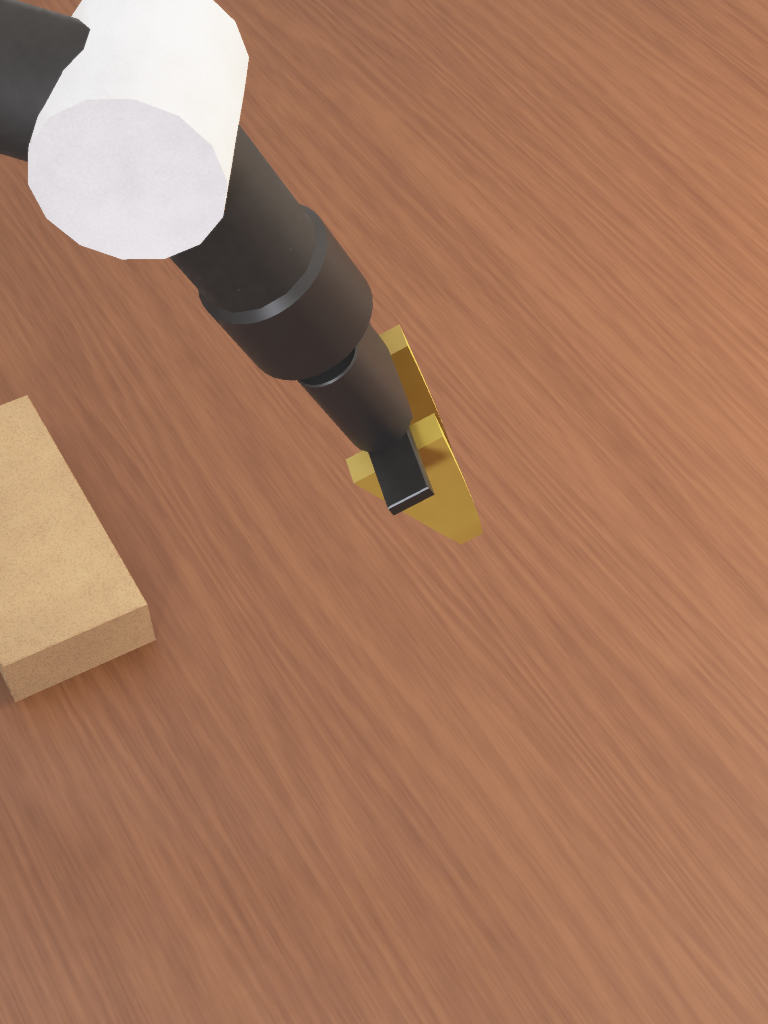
Query: Find the distance between the spot at [81, 15] and the camera. Give it in mm. Roughly is fine.
Result: about 454 millimetres
Query: What is the distance between the camera and the box at [56, 567]? Give it in mm. Roughly is fine.
Result: about 933 millimetres
Query: what is distance of the spot at [618, 238] to the camera
Give it in mm. Roughly is fine.
Result: about 1167 millimetres
